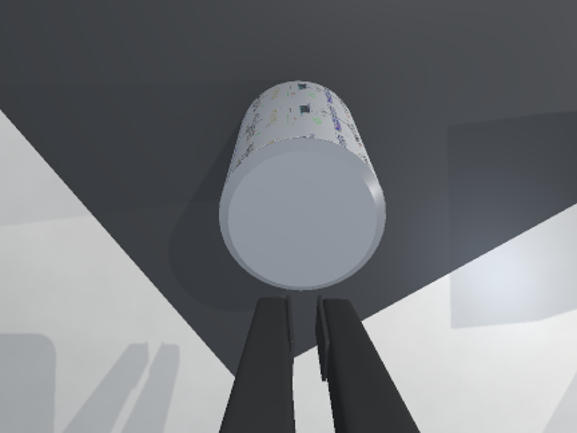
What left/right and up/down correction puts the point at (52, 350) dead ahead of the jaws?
Left 15.6 cm, down 18.0 cm.
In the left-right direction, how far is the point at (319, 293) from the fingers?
Right 2.9 cm.
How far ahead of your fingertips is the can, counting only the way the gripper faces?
9.2 cm.
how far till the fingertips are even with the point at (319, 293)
21.2 cm.
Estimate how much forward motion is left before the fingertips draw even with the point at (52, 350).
21.9 cm.
